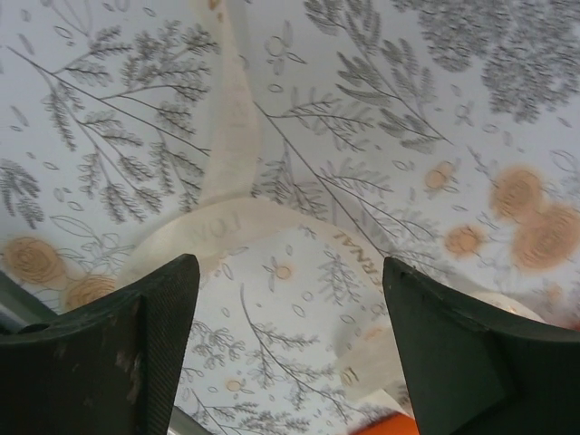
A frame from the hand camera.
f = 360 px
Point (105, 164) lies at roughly 16.9 centimetres from the camera.
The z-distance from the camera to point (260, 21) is 15.4 centimetres.
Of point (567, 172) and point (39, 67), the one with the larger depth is point (567, 172).
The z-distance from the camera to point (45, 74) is 15.2 centimetres.
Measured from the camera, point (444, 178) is 19.3 centimetres away.
